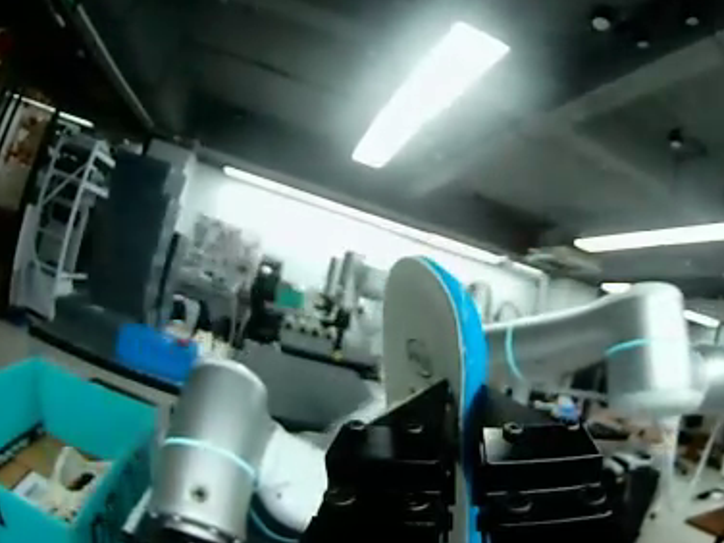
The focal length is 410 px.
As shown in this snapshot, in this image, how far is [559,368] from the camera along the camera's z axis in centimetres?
51.2

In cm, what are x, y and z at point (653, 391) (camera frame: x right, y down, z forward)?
(34.9, 16.0, 39.3)

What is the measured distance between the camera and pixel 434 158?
3.920m

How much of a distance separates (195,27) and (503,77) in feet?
8.909

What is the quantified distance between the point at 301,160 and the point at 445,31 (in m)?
3.439

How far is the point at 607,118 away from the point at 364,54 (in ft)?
6.314

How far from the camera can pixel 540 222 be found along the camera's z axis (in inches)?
183.01

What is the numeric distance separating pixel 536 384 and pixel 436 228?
4.305 meters

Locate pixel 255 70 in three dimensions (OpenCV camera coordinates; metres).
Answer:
(-1.098, -1.825, 3.415)

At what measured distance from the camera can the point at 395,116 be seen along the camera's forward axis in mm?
2309

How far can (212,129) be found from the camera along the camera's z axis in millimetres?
4755

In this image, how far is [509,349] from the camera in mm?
564

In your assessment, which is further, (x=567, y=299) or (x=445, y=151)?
(x=567, y=299)

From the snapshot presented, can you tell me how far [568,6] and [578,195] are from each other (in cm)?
234.4

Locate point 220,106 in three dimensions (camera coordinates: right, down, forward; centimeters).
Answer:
(-174.1, -183.3, 428.6)

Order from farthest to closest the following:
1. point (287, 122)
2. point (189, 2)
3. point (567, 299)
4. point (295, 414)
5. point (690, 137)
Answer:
1. point (567, 299)
2. point (287, 122)
3. point (189, 2)
4. point (690, 137)
5. point (295, 414)

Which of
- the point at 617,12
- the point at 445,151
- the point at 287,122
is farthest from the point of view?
the point at 287,122

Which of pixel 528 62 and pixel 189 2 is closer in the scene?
pixel 528 62

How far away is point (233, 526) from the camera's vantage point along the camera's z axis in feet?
0.995

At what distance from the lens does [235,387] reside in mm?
403

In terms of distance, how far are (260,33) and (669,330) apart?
11.192 feet

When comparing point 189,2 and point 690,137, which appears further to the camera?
point 189,2

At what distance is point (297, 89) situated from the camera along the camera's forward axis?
354.8 cm
